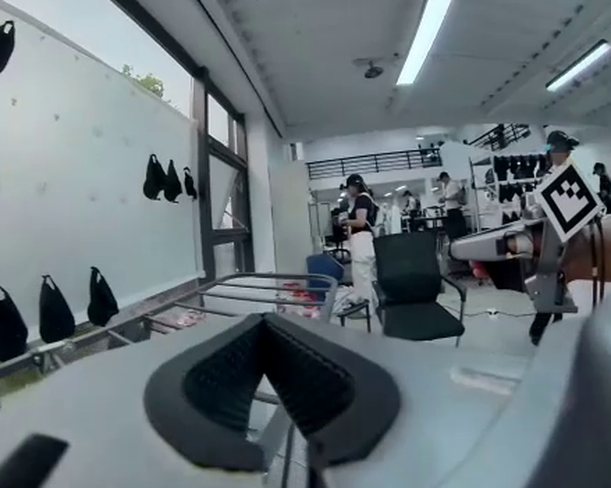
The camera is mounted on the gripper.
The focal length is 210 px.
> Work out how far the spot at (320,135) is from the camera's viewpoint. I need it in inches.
134.2 in
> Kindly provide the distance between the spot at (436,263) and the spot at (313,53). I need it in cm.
227.2 cm
